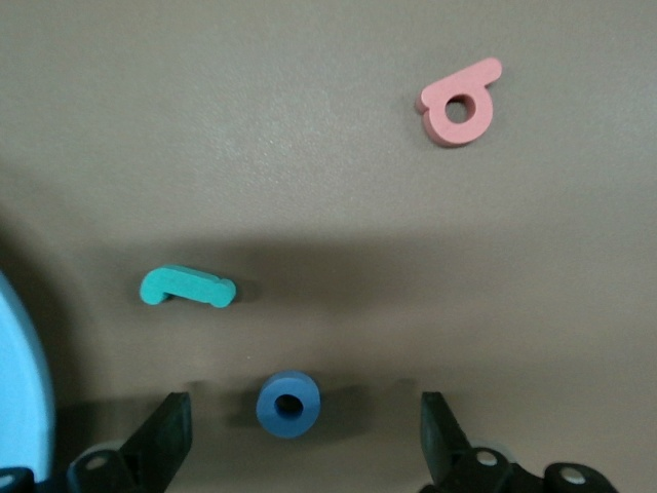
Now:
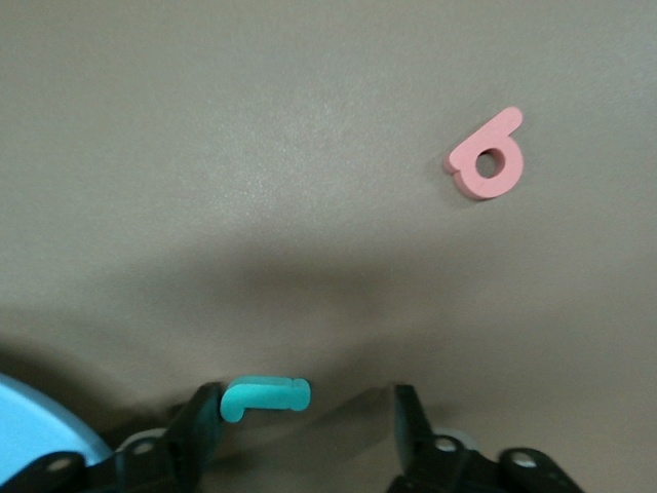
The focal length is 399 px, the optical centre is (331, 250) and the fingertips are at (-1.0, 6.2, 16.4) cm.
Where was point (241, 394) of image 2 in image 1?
[163, 278]
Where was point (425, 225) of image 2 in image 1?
[384, 158]
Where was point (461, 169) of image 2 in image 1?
[430, 109]
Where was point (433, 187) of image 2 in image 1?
[399, 122]
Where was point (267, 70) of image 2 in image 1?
out of view
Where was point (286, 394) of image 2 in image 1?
[209, 289]
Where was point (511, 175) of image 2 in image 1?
[479, 125]
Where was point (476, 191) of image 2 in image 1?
[442, 135]
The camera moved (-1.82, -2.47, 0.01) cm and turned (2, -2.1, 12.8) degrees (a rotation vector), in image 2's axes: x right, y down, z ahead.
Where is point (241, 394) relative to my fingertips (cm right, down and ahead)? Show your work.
Match in image 1: (163, 278)
Lens distortion: small
Without the rotation = (163, 278) rotated by (-2, 2.1, -12.8) degrees = (191, 326)
Disparity in y = 326 - 394 = -68 px
Pixels from centre = 326 - 250 = 76 px
Depth = (focal length * move down - pixels from centre * move ahead) / disparity = (399 * (-2.47) - 76 * 0.01) / (-68) = (-985.53 - 0.76) / (-68) = -986.29 / (-68) = 14.5 cm
Right of the camera = (x - centre x) * depth / focal length = (241 - 331) * 14.5 / 399 = -3.3 cm
Down from the camera = (y - centre y) * depth / focal length = (394 - 250) * 14.5 / 399 = 5.2 cm
From the fingertips = (right, down, depth) - fingertips = (-3.3, 5.2, 14.5) - (-1.0, 6.2, 16.4) = (-2.3, -1.0, -1.9) cm
Is that point where the fingertips would close? maybe
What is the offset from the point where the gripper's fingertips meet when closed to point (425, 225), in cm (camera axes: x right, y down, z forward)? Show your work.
Match in image 1: (384, 158)
Lens distortion: small
Without the rotation = (384, 158) rotated by (-2, 2.1, -12.8) degrees = (378, 161)
Disparity in y = 161 - 225 = -64 px
Pixels from centre = 161 - 250 = -89 px
Depth = (focal length * move down - pixels from centre * move ahead) / disparity = (399 * (-2.47) - (-89) * 0.01) / (-64) = (-985.53 - (-0.89)) / (-64) = -984.64 / (-64) = 15.4 cm
Right of the camera = (x - centre x) * depth / focal length = (425 - 331) * 15.4 / 399 = 3.6 cm
Down from the camera = (y - centre y) * depth / focal length = (225 - 250) * 15.4 / 399 = -1.0 cm
From the fingertips = (right, down, depth) - fingertips = (3.6, -1.0, 15.4) - (-1.0, 6.2, 16.4) = (4.6, -7.2, -1.0) cm
Is that point where the fingertips would close? no
